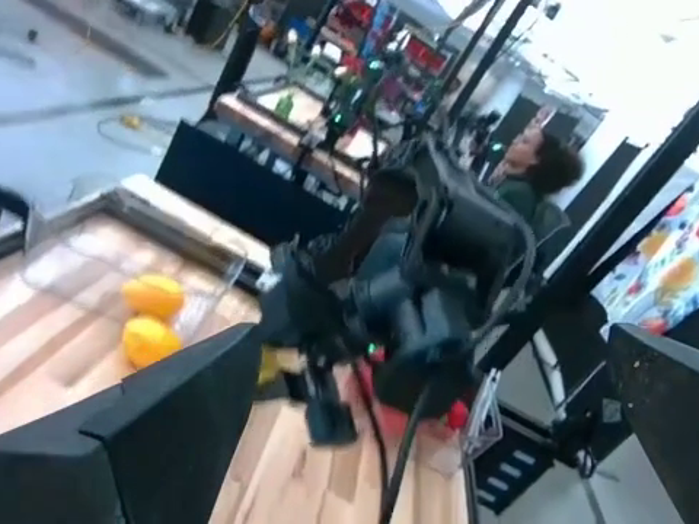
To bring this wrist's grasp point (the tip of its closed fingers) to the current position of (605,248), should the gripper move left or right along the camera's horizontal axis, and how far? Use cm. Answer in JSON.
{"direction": "right", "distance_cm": 39.2}

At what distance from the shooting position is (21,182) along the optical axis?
88.85 inches

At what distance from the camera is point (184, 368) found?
0.08 metres

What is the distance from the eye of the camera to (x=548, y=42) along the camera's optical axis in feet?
15.65

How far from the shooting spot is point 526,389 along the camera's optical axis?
3092 millimetres

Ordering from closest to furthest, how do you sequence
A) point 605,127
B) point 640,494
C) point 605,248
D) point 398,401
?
point 398,401
point 605,248
point 640,494
point 605,127

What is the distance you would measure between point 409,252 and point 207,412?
0.883 ft

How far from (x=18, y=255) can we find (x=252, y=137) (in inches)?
48.83

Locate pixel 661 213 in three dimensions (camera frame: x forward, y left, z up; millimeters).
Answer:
(3225, -2280, 358)

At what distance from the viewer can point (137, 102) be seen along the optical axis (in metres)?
3.65

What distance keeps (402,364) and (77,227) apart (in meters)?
0.66

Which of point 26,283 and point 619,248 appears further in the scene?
point 619,248

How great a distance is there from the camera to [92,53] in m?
3.96

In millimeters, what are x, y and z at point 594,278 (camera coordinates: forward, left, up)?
(3517, -1921, -131)

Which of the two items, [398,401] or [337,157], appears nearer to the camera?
[398,401]

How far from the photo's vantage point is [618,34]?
4428mm

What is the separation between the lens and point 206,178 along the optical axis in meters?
1.88

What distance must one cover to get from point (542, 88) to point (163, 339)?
5.21 m

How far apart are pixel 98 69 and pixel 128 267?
3.68 meters

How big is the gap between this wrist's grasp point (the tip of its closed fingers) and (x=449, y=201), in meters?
0.25

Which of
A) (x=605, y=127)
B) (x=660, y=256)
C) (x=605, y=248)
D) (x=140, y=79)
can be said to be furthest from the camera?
(x=605, y=127)

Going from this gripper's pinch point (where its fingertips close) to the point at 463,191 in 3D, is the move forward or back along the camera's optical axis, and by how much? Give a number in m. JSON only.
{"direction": "forward", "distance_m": 0.243}

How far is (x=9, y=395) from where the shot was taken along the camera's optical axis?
1.680ft

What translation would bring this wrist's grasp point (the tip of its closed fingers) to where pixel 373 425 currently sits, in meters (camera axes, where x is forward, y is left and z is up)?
(0.597, -0.016, -0.226)

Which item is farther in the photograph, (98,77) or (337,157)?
(98,77)

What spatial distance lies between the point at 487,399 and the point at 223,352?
0.80 m

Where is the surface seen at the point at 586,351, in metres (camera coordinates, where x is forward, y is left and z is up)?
(3.073, -1.618, -0.614)
